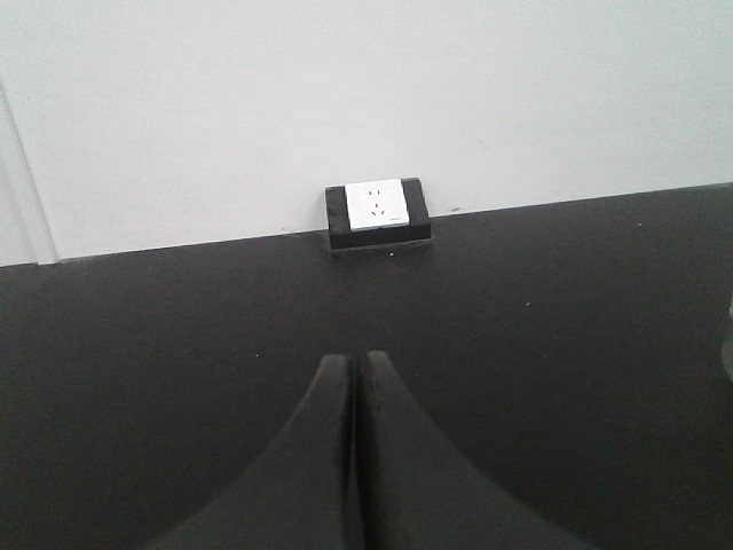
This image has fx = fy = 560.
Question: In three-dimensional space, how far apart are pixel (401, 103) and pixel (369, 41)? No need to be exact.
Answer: A string stretched from pixel (401, 103) to pixel (369, 41) would measure 96 mm.

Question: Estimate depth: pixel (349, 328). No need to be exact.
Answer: The camera depth at pixel (349, 328) is 599 mm.

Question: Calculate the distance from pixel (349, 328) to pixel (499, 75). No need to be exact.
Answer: The vector from pixel (349, 328) to pixel (499, 75) has a length of 448 mm.

